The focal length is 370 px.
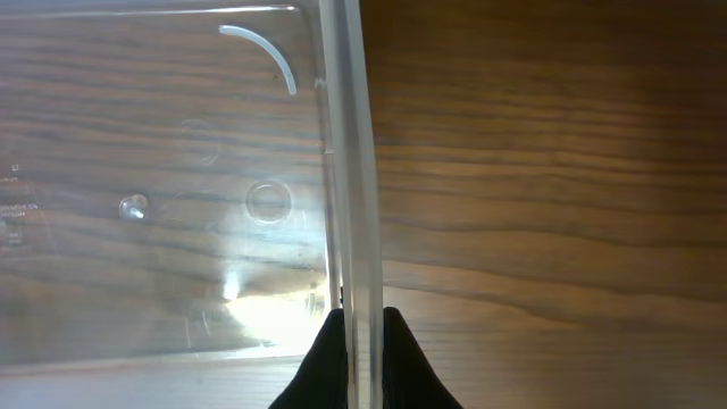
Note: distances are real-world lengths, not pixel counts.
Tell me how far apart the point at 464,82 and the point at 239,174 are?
10.5 cm

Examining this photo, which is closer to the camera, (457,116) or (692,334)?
(457,116)

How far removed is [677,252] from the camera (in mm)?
181

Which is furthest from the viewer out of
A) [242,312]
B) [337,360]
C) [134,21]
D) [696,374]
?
[696,374]

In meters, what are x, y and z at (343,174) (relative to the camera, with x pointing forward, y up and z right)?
(0.164, 0.013, -0.007)

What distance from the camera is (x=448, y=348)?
0.624 ft

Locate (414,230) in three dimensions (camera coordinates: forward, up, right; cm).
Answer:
(17.3, -1.3, 2.5)

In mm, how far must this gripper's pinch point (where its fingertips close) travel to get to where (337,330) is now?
19

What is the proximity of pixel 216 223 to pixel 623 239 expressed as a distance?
0.636ft

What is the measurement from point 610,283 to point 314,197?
15.4cm

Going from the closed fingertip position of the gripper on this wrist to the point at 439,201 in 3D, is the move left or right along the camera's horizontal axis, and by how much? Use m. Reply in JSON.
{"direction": "right", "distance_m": 0.036}

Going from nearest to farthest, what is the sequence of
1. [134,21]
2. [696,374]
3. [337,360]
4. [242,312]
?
[337,360] → [134,21] → [242,312] → [696,374]

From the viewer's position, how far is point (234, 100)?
0.154 metres

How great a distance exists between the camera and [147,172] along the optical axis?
16.1 cm

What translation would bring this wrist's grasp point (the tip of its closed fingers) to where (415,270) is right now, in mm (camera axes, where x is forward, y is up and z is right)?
(83, 2, 27)

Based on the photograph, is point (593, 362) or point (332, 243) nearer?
point (332, 243)

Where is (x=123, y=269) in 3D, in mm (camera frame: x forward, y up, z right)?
(172, -31, -111)

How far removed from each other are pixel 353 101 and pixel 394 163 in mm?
32

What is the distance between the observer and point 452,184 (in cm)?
16.8

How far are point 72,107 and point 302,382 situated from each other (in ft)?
0.531

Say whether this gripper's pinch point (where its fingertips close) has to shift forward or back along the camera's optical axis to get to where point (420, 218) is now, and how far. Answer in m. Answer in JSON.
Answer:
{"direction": "forward", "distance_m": 0.077}

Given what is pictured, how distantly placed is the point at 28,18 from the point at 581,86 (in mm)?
228

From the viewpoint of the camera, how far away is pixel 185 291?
176 millimetres

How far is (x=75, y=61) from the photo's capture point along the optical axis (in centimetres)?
14.9

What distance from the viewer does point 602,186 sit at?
0.560ft

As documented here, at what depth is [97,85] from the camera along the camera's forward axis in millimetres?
152

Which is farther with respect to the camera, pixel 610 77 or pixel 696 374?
pixel 696 374
